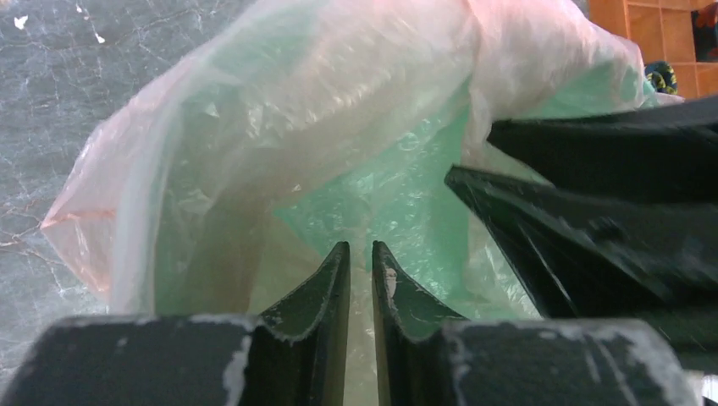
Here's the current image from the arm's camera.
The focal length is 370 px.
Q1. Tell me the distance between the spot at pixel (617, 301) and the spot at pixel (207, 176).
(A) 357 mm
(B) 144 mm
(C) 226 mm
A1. (B) 144 mm

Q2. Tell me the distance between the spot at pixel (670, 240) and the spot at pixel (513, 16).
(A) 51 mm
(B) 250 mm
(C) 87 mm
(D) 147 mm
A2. (C) 87 mm

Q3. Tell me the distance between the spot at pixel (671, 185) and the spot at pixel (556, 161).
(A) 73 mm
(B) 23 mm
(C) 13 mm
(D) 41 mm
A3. (D) 41 mm

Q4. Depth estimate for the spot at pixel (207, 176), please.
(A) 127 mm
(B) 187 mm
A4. (A) 127 mm

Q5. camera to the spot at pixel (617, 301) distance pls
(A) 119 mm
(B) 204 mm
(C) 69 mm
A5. (A) 119 mm

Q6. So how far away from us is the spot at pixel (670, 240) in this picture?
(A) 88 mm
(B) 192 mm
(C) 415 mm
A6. (A) 88 mm

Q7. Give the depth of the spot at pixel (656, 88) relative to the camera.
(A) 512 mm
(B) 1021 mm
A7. (A) 512 mm

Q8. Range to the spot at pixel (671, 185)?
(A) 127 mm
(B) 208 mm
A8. (A) 127 mm

